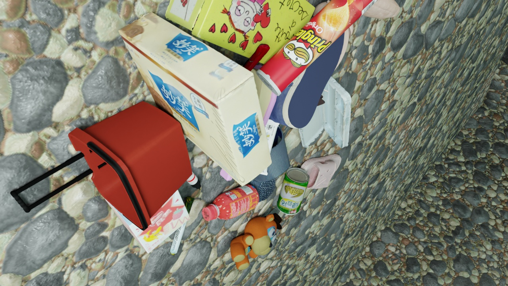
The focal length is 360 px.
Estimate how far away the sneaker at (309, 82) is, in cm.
68.3
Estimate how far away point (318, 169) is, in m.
1.079
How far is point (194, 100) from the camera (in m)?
0.438
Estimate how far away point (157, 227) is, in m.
0.570
